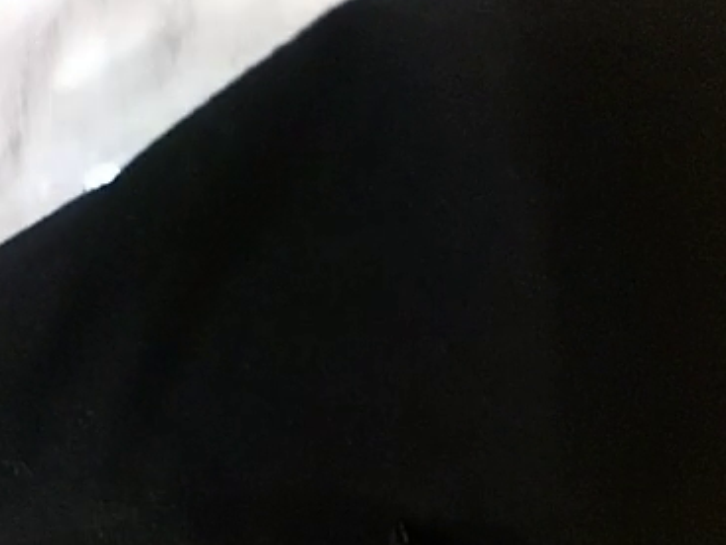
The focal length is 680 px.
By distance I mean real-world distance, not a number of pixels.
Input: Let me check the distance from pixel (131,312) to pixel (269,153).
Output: ~37mm
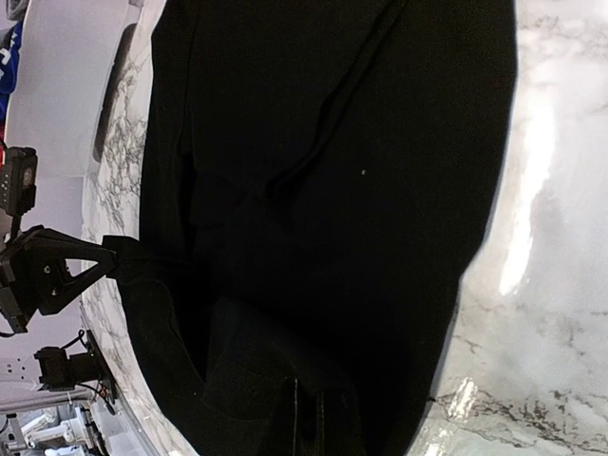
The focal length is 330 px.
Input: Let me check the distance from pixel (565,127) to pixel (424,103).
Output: ~54mm
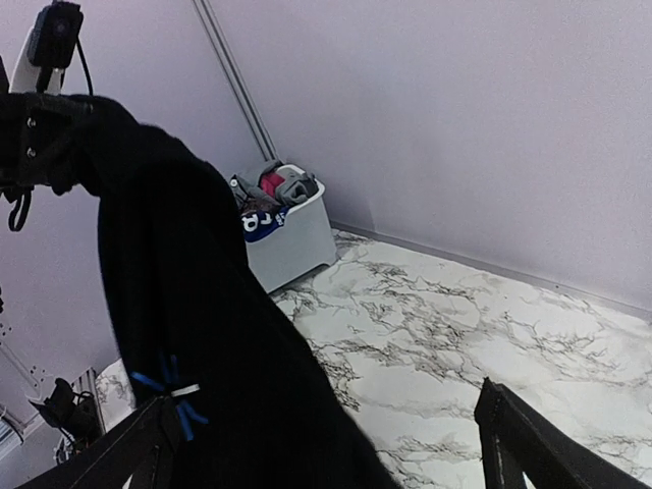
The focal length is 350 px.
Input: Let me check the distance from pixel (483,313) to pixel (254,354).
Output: ~449mm
